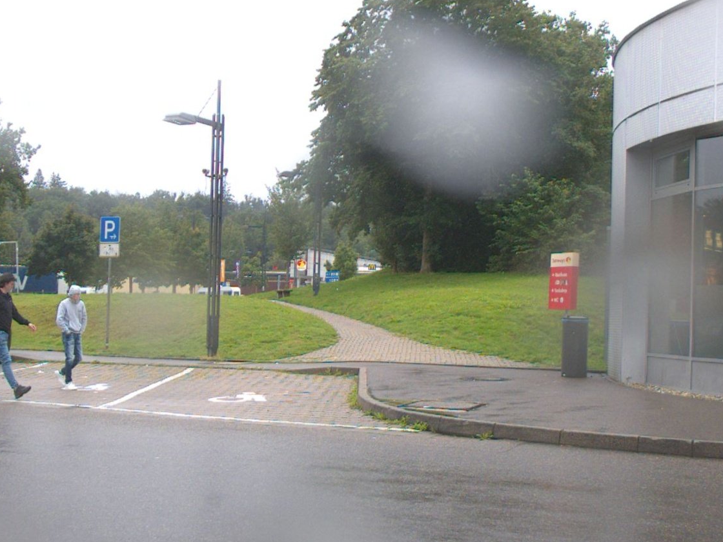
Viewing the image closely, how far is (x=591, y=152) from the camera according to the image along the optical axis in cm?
4245

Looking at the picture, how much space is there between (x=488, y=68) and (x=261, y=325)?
19263mm

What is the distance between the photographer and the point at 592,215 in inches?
1647

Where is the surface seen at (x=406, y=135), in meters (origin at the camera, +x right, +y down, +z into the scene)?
(1.94, -5.61, 45.64)

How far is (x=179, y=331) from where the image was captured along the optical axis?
88.2 feet

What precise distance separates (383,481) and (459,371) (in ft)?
32.0

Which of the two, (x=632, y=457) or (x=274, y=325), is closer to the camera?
(x=632, y=457)

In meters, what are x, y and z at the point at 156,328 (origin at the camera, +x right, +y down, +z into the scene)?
(-5.44, 1.45, 27.39)

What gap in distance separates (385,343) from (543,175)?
23.8 metres

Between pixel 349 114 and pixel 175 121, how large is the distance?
21538 mm

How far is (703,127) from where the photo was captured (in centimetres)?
1560

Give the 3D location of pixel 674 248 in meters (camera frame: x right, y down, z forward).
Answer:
(5.05, -0.34, 17.17)

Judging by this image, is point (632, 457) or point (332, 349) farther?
point (332, 349)

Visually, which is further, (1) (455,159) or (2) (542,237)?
(1) (455,159)

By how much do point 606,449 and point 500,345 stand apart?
50.3 ft

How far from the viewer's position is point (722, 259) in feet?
70.9

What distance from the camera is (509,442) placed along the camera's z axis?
10801mm

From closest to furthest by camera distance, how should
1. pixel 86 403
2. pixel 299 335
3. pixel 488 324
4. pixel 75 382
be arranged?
pixel 86 403 < pixel 75 382 < pixel 299 335 < pixel 488 324

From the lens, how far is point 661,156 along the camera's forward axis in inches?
671

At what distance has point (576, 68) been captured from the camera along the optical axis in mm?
44718

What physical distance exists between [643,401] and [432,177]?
3339cm

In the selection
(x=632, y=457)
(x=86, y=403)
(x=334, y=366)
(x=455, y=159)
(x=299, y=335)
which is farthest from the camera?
(x=455, y=159)

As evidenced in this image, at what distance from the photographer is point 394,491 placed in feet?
25.9
